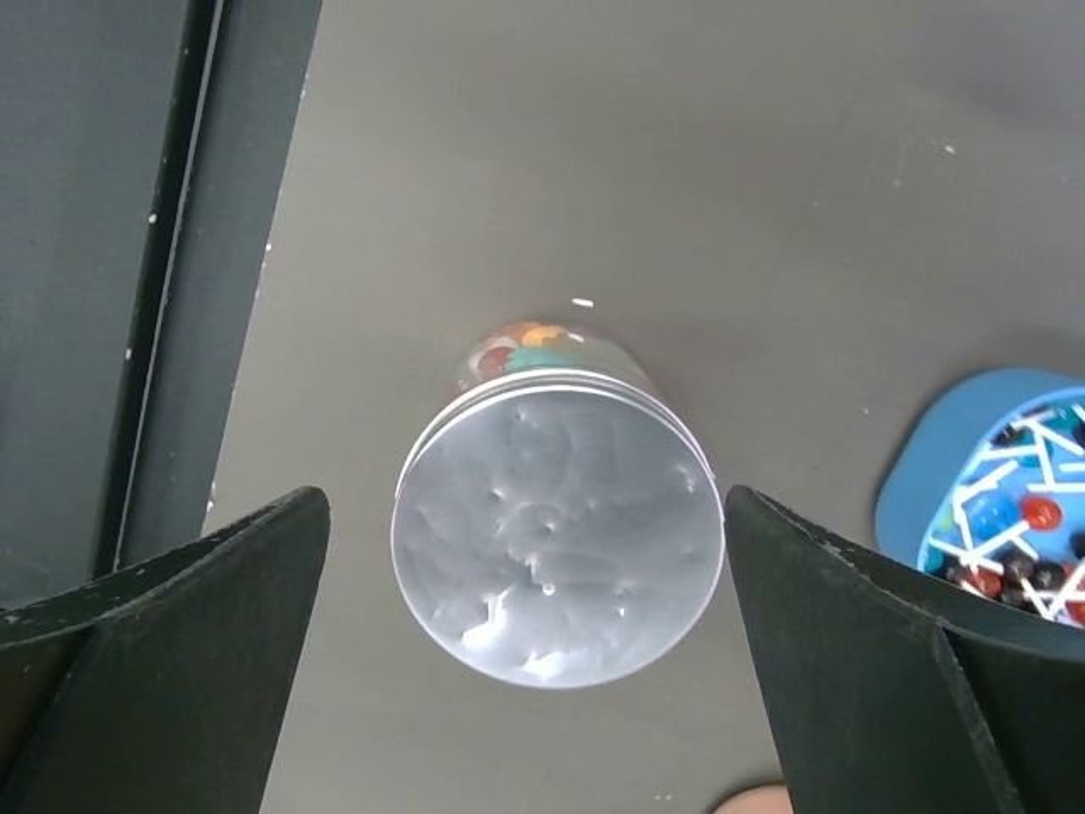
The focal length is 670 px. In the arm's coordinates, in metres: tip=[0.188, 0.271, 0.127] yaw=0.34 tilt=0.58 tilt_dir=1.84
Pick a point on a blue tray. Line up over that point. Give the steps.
Blue tray: pixel (902, 485)
Spot straight below the gripper: (524, 481)
Error right in the image ~ 0.150 m
Error up in the image ~ -0.039 m
Image right, in the arm's axes = (cos(yaw), sin(yaw)) = (cos(0.34), sin(0.34)) = (0.943, 0.333)
Image up, in the arm's axes = (-sin(yaw), cos(yaw)) = (-0.333, 0.943)
Move = error right * image right + error up * image up = 0.150 * (0.943, 0.333) + (-0.039) * (-0.333, 0.943) = (0.154, 0.013) m
Target = tip + move = (0.188, 0.271) + (0.154, 0.013) = (0.342, 0.284) m
Length of the move = sqrt(0.154**2 + 0.013**2) = 0.155 m
Lined up before the move (within 0.02 m)? 0.155 >= 0.02, so no
